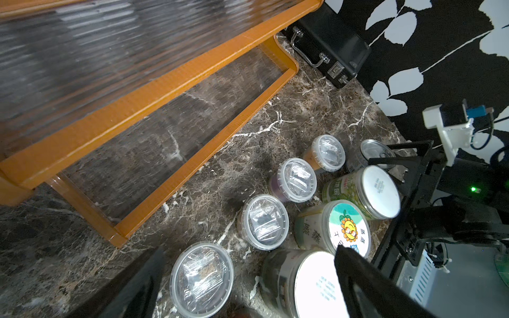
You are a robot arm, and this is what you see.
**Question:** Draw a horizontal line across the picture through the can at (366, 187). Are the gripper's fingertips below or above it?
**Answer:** below

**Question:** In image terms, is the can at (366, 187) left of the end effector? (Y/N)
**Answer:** N

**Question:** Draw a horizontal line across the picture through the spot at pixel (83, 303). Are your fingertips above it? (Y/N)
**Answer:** Y

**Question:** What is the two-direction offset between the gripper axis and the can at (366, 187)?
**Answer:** right: 19.3 centimetres / down: 9.0 centimetres

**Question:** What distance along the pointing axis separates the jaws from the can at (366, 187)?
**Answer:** 17.7 centimetres

